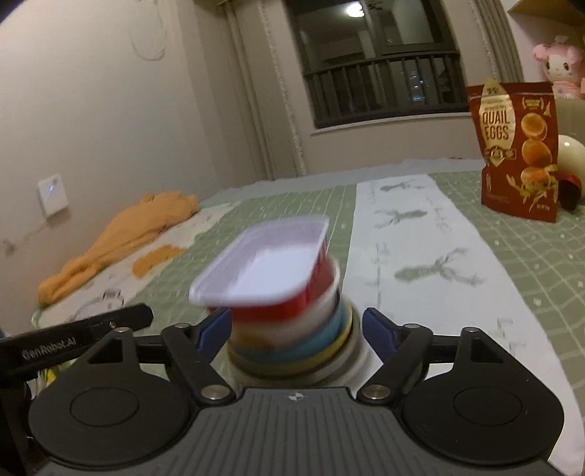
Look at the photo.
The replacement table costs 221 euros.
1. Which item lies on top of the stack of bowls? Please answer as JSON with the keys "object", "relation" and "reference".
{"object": "pale rectangular tray", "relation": "on", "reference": "stack of bowls"}
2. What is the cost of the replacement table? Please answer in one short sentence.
The replacement table costs 221 euros.
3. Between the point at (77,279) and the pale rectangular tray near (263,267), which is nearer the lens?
the pale rectangular tray near (263,267)
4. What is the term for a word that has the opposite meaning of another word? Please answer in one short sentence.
Such a word is called an antonym.
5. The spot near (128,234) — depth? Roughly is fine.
approximately 1011 millimetres
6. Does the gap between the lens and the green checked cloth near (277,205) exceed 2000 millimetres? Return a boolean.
false
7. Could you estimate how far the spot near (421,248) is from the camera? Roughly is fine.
approximately 516 millimetres
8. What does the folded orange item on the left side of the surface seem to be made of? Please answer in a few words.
Soft fabric.
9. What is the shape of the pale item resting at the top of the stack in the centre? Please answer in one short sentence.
It is roughly rectangular.
